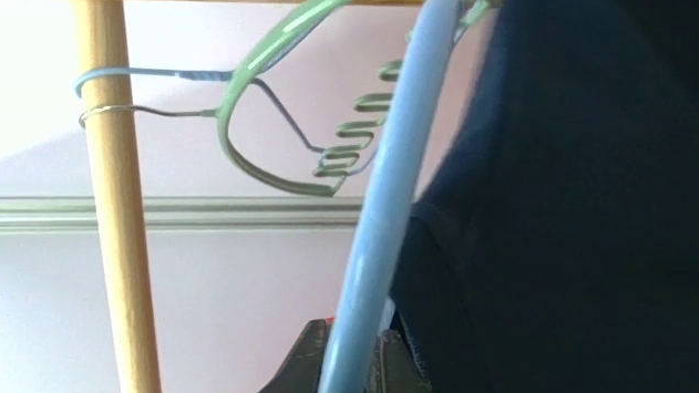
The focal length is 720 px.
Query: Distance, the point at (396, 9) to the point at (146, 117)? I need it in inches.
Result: 11.7 inches
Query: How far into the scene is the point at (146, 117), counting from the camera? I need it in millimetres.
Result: 764 millimetres
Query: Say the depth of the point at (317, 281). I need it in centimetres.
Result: 87.9 centimetres
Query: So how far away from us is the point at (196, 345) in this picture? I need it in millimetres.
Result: 823 millimetres
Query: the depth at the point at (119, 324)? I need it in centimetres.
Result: 48.6 centimetres
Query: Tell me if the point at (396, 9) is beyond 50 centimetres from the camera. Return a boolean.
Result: true
